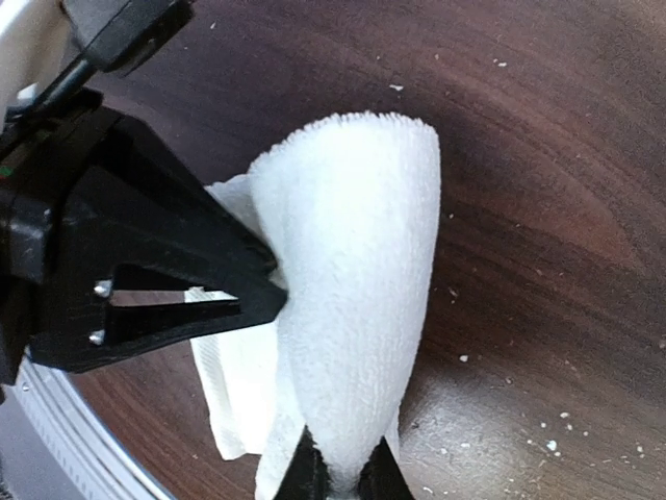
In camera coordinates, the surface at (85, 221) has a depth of 6 cm.
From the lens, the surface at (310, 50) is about 15 cm away.
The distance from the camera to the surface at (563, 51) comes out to 12 cm.
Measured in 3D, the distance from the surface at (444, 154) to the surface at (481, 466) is 14 cm.
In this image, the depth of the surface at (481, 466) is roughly 13 cm.
